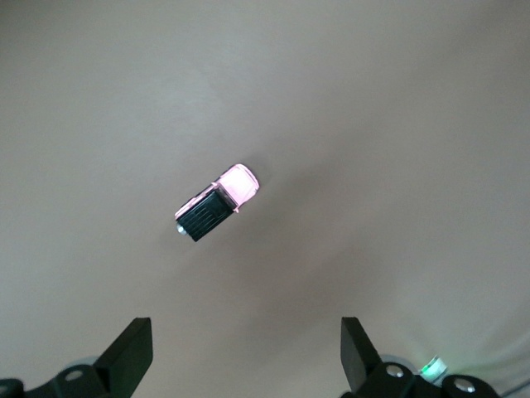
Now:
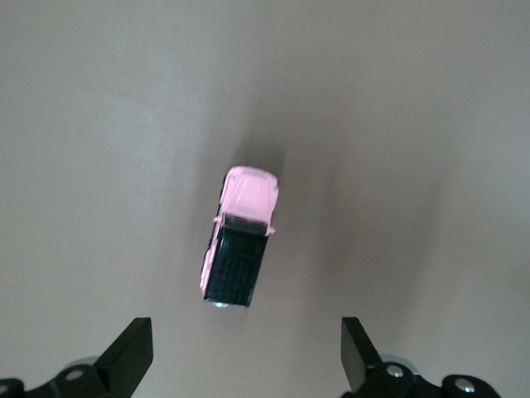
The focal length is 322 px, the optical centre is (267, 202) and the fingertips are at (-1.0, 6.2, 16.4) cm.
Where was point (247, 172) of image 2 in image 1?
[246, 171]
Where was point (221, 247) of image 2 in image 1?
[205, 200]
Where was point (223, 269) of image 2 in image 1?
[197, 212]
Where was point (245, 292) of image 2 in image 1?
[201, 232]
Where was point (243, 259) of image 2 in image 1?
[212, 214]
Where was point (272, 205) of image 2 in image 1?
[246, 197]
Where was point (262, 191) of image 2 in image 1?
[247, 187]
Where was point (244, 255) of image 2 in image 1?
[214, 212]
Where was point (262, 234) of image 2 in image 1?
[232, 208]
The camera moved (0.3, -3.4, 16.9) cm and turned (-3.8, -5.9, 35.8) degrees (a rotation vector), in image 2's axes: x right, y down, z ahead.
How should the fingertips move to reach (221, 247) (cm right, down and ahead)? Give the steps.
In image 1: (205, 200)
Lens distortion: small
With the camera's turn undone = (205, 200) rotated by (3.8, 5.9, -35.8) degrees = (241, 206)
Disparity in y = 206 - 247 = -41 px
Pixels from centre = 206 - 202 = 4 px
Depth = (focal length * move down - pixels from centre * move ahead) / disparity = (322 * (-3.4) - 4 * 16.9) / (-41) = (-1094.8 - 67.6) / (-41) = -1162.4 / (-41) = 28.4 cm
Right of the camera = (x - centre x) * depth / focal length = (221 - 267) * 28.4 / 322 = -4.1 cm
Down from the camera = (y - centre y) * depth / focal length = (247 - 202) * 28.4 / 322 = 4.0 cm
Offset = (right, down, depth) - fingertips = (-4.1, 4.0, 28.4) - (-1.0, 6.2, 16.4) = (-3.1, -2.2, 12.0) cm
Would the fingertips close on that exact spot? no
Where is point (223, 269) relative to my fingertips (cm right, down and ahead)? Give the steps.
In image 1: (197, 212)
Lens distortion: small
With the camera's turn undone = (197, 212) rotated by (3.8, 5.9, -35.8) degrees = (241, 220)
Disparity in y = 220 - 269 = -49 px
Pixels from centre = 220 - 202 = 18 px
Depth = (focal length * move down - pixels from centre * move ahead) / disparity = (322 * (-3.4) - 18 * 16.9) / (-49) = (-1094.8 - 304.2) / (-49) = -1399 / (-49) = 28.6 cm
Right of the camera = (x - centre x) * depth / focal length = (223 - 267) * 28.6 / 322 = -3.9 cm
Down from the camera = (y - centre y) * depth / focal length = (269 - 202) * 28.6 / 322 = 6.0 cm
Offset = (right, down, depth) - fingertips = (-3.9, 6.0, 28.6) - (-1.0, 6.2, 16.4) = (-2.9, -0.2, 12.2) cm
Would the fingertips close on that exact spot? no
